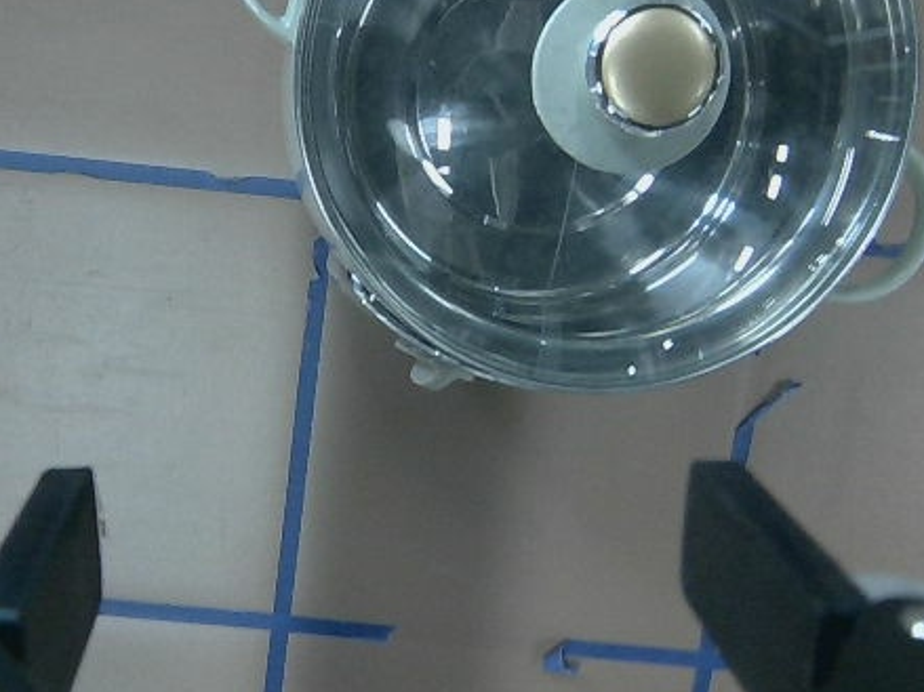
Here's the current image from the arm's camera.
Not the length, the width: how wide is the lid knob at column 659, row 57, in centimetres? No need to be exact.
approximately 4 cm
